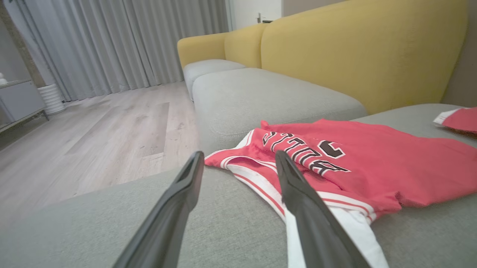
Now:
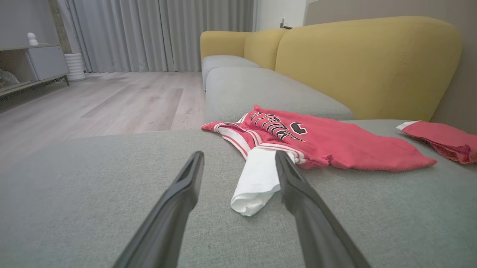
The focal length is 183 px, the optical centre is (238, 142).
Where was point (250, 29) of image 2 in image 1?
[227, 29]
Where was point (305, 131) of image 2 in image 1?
[341, 152]
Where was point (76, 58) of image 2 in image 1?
[51, 90]
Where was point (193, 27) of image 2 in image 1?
[168, 36]
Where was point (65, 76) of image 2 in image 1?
[42, 111]
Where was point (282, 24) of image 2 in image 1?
[260, 19]
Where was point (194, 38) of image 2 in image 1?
[171, 47]
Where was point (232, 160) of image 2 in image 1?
[261, 220]
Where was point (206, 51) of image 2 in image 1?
[186, 59]
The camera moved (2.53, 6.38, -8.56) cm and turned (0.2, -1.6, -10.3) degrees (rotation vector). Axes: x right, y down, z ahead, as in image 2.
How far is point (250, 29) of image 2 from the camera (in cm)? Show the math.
Match in image 1: (227, 29)
Lens distortion: small
Corrected for the turn = (227, 29) rotated by (-0.2, 1.6, 10.3) degrees = (252, 30)
Shift in x = 252 - 250 = 2 px, too small to triangulate
Depth by eye ≈ 320.3 cm
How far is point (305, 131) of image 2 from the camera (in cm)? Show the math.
Match in image 1: (341, 152)
Lens distortion: small
Corrected for the turn = (341, 152) rotated by (-0.2, 1.6, 10.3) degrees = (344, 172)
Shift in y = 172 - 131 = 41 px
Pixels from centre = 172 - 142 = 30 px
Depth = (focal length · move down - pixels from centre · move ahead) / shift = (183 · 6.38 - 30 · (-8.56)) / 41 = (1167.54 - (-256.8)) / 41 = 1424.34 / 41 = 34.7 cm
